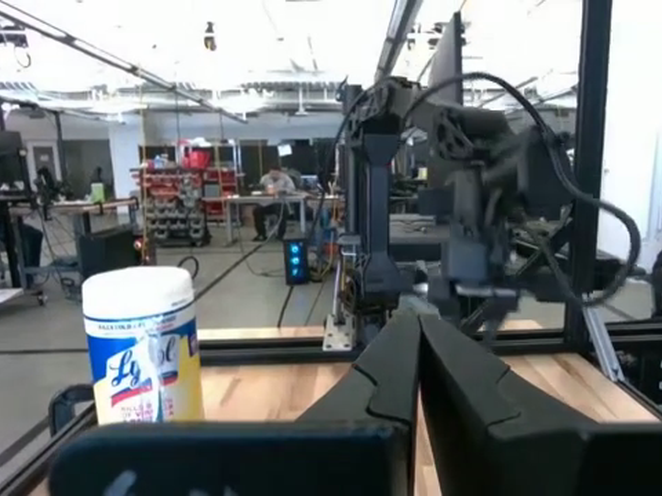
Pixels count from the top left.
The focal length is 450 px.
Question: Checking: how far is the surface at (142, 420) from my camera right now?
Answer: 47.3 centimetres

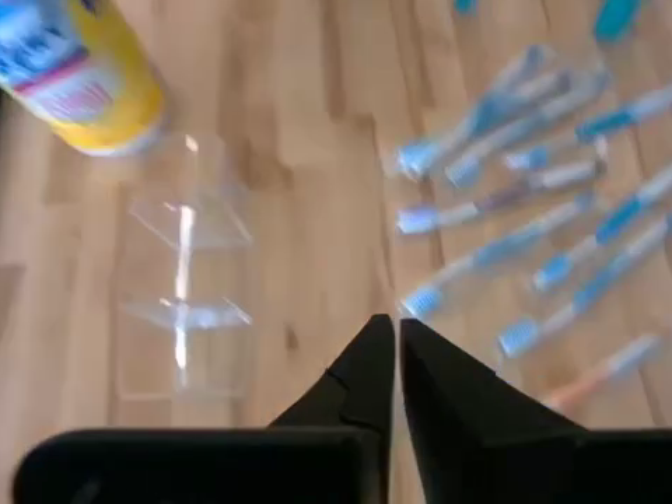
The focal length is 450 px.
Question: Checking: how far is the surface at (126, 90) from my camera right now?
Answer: 37.7 centimetres

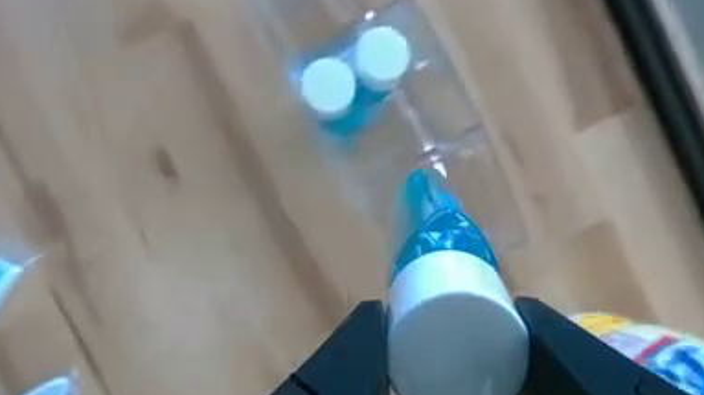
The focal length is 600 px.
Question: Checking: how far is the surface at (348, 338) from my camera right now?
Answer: 8.6 centimetres

